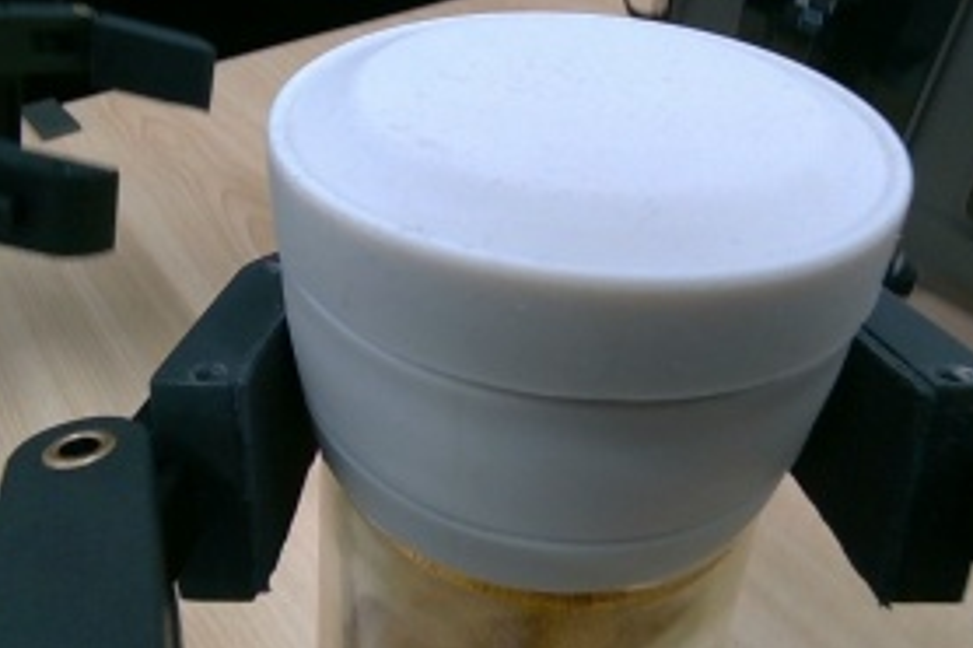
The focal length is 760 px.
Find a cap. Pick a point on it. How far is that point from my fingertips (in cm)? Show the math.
Where the fingertips would meet: pixel (538, 307), depth ≈ 11.2 cm
Cap: pixel (589, 180), depth ≈ 6.0 cm
Ahead = object depth − fingertip depth = 6.0 − 11.2 = -5.2 cm
Right of the fingertips ≈ 0.0 cm
Down from the fingertips ≈ -1.4 cm
Straight-line distance = √(ahead² + right² + down²) = √((-5.2)² + 0.0² + (-1.4)²) = 5.4 cm
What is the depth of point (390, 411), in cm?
6.3
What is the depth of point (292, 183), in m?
0.060
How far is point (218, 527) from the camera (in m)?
0.071
